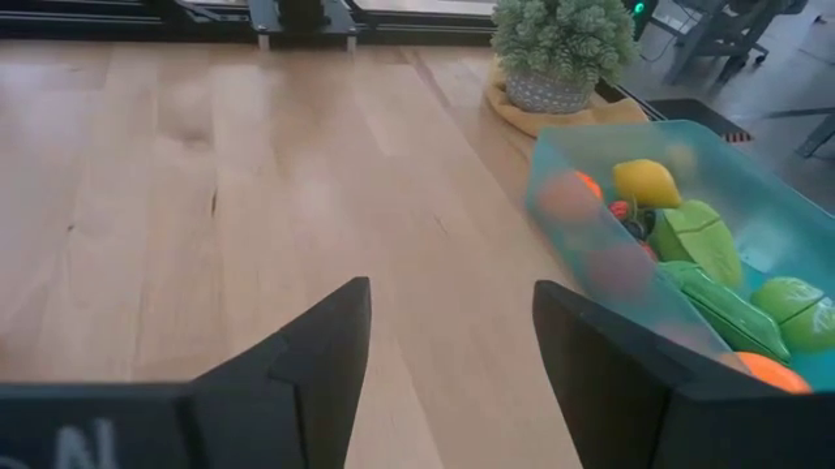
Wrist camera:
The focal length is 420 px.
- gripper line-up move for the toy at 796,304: 24.5 cm to the right, 8.9 cm down
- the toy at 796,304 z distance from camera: 28.0 cm
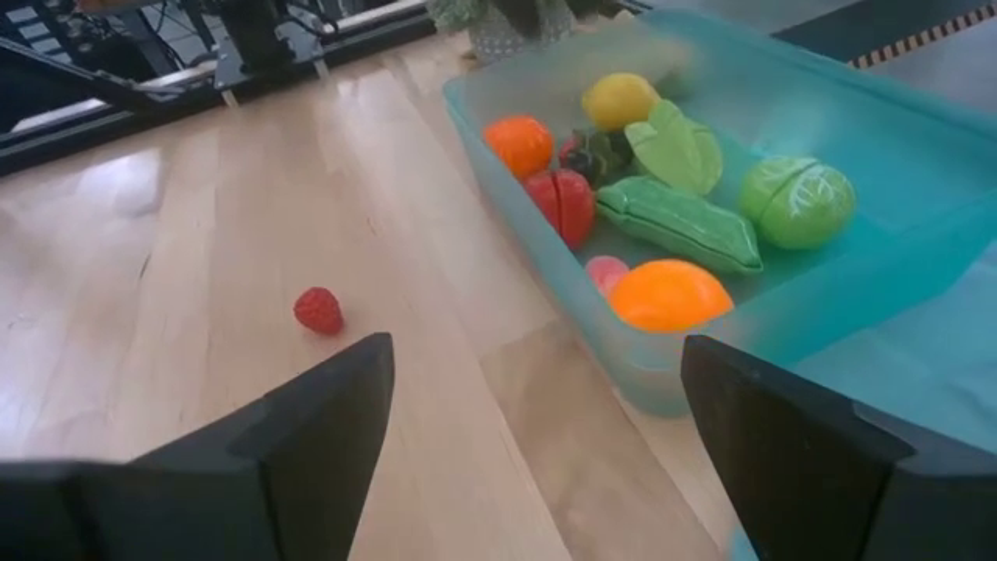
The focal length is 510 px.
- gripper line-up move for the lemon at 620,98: 7.4 cm to the right, 4.9 cm up
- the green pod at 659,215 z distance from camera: 26.7 cm
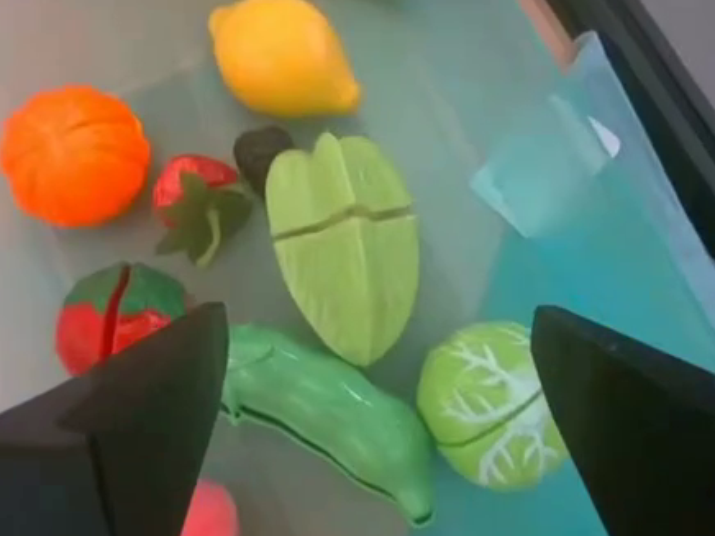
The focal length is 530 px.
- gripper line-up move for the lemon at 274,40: 2.9 cm to the left, 6.0 cm up
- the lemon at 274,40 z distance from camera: 18.8 cm
